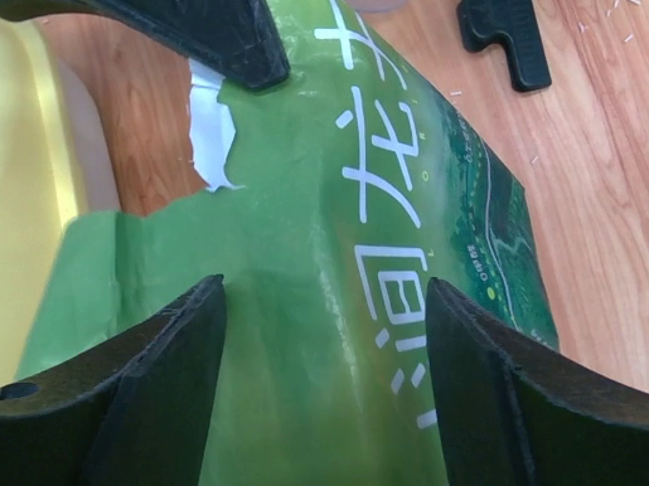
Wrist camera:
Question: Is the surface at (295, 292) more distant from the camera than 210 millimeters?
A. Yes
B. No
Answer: B.

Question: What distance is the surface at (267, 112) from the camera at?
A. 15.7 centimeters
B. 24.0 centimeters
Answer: A.

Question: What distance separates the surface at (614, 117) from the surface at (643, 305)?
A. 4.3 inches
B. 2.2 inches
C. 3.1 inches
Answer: A.

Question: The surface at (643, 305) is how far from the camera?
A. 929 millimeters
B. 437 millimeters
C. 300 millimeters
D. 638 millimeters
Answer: C.

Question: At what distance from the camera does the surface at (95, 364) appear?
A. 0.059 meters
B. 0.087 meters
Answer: B.

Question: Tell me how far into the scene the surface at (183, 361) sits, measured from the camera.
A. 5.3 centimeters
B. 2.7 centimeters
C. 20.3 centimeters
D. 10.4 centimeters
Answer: D.

